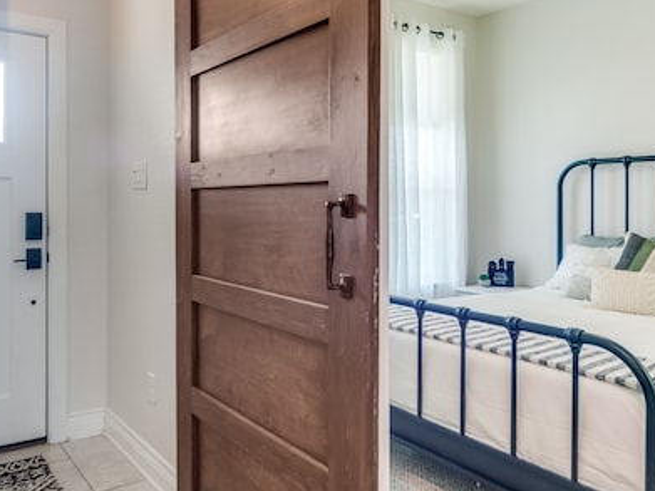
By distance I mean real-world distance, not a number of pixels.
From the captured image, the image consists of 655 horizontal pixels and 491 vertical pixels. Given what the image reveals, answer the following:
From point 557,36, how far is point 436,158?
4.00 feet

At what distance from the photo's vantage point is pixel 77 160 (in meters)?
2.86

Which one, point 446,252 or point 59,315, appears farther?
point 446,252

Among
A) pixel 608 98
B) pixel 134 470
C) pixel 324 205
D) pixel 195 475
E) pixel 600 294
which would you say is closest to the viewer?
pixel 324 205

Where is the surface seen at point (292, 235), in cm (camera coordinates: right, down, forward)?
(-10, -3, 160)

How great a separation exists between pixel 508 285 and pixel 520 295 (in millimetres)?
1058

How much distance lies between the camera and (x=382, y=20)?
132 cm

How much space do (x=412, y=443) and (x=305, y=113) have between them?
1.70 meters

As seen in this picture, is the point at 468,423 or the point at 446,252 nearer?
the point at 468,423

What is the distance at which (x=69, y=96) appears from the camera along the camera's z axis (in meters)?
2.82

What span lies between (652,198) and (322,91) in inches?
129

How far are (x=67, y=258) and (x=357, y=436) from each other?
2.03 metres

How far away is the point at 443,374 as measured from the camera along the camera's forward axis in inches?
98.5

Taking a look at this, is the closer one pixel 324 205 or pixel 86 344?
pixel 324 205

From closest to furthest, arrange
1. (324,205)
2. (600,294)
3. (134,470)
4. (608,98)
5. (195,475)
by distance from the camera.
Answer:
(324,205)
(195,475)
(134,470)
(600,294)
(608,98)

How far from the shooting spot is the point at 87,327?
2.95 meters

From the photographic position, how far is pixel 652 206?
3.98 m

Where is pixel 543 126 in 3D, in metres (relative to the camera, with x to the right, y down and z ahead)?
(1.61, -0.90, 4.58)

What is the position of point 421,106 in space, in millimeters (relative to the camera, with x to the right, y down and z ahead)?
(699, -1052, 4498)

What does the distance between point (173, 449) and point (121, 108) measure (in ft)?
5.18

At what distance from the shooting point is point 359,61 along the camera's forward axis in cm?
131

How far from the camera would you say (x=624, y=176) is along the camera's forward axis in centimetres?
412

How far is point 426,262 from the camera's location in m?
4.53
